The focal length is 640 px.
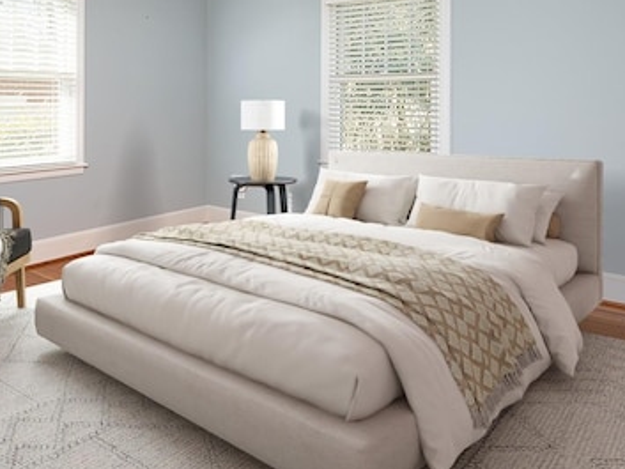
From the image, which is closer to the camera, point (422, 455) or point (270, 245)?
point (422, 455)

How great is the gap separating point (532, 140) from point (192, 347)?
2988 millimetres

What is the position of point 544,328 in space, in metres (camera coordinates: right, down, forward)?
(0.95, 0.38, 2.77)

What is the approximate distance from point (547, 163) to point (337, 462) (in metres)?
2.49

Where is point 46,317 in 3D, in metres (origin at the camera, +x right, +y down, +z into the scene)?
(-1.23, 0.38, 2.94)

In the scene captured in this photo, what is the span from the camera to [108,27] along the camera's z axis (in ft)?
16.7

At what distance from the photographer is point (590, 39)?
4063 millimetres

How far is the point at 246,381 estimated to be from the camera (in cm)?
215

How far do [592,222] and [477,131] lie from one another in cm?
127

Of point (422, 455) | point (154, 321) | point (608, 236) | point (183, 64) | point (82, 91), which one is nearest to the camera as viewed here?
point (422, 455)

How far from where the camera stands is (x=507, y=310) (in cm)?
253

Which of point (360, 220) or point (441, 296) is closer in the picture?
point (441, 296)

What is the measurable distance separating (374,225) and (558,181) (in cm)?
105

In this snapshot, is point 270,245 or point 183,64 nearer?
point 270,245

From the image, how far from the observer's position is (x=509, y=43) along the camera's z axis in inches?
172

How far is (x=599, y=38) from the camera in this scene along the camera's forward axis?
4.03m

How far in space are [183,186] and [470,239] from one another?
346 cm

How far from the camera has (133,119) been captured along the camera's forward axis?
5449mm

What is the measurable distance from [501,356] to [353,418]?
0.76 metres

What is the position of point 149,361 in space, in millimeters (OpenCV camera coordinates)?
(-613, 474, 2413)

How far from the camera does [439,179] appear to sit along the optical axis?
3773mm

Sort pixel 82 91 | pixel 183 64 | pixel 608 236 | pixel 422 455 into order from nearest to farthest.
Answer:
pixel 422 455
pixel 608 236
pixel 82 91
pixel 183 64

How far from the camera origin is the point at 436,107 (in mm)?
4794
